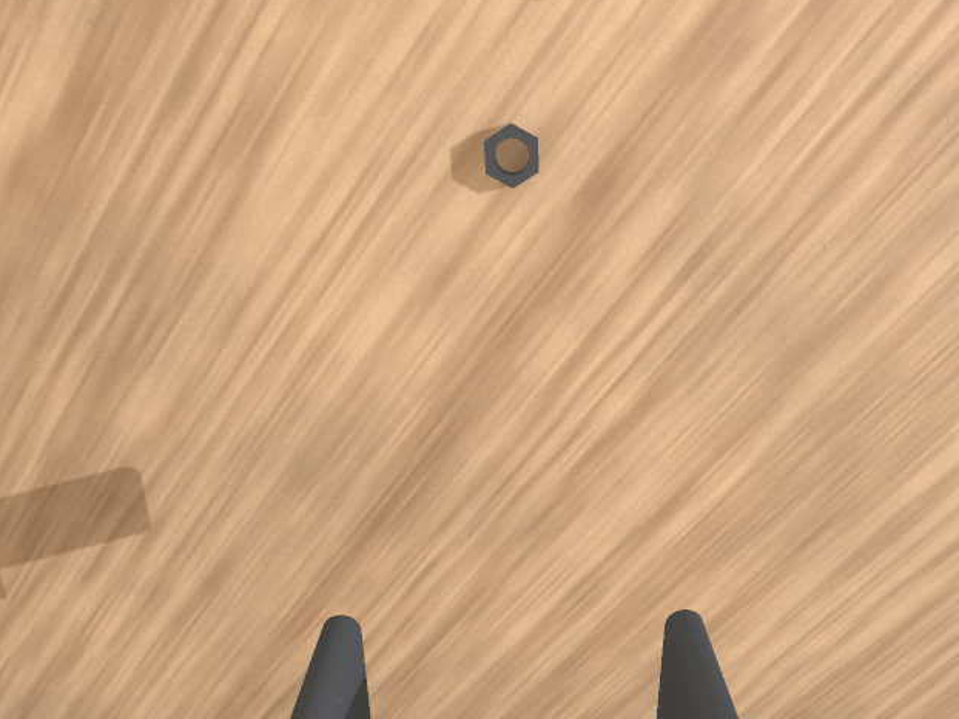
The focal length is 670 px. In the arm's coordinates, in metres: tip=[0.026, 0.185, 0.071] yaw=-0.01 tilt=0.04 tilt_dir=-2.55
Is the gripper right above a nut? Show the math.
Nut: at (497, 170)
Where the gripper would land: (524, 376)
Gap right in the image ≈ -0.008 m
Gap up in the image ≈ 0.057 m
Image right, in the arm's axes = (cos(yaw), sin(yaw)) = (cos(-0.01), sin(-0.01)) = (1.000, -0.010)
Image up, in the arm's axes = (-sin(yaw), cos(yaw)) = (0.010, 1.000)
Move = gap right * image right + gap up * image up = -0.008 * (1.000, -0.010) + 0.057 * (0.010, 1.000) = (-0.007, 0.057) m
New position = tip + move = (0.026, 0.185) + (-0.007, 0.057) = (0.019, 0.242) m
Length of the move = sqrt((-0.007)^2 + 0.057^2) = 0.057 m
Lined up (within 0.02 m)? 0.057 >= 0.02, so no
